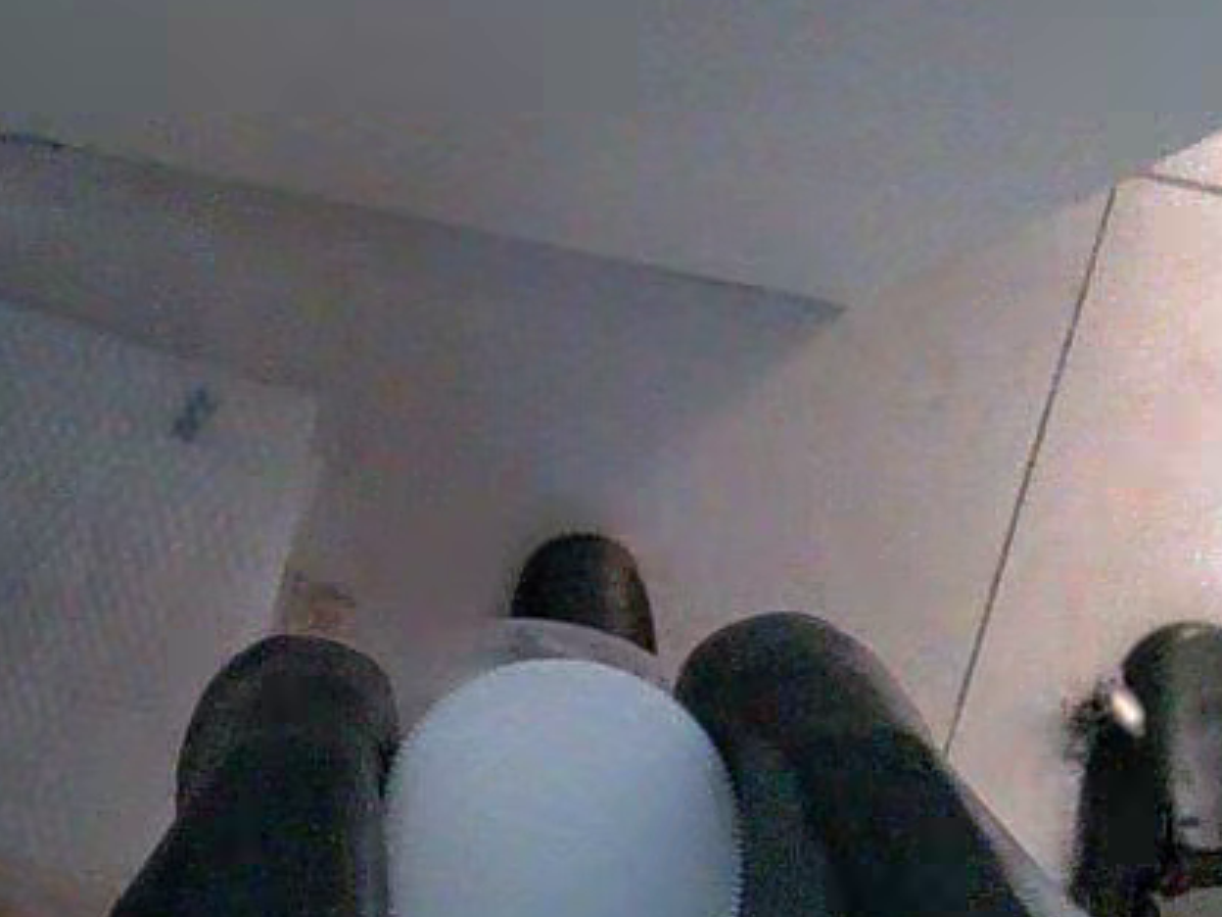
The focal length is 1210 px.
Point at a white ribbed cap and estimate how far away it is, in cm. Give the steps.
Pixel: (562, 818)
Endpoints: (392, 852), (738, 852)
Apparent size = 738 - 392 = 346 px
Actual size: about 2.5 cm
Depth = focal length * actual size / apparent size = 1210 * 2.5 / 346 = 8.7 cm
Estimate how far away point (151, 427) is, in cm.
60.5
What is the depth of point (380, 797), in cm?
9.0
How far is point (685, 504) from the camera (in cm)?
60.3
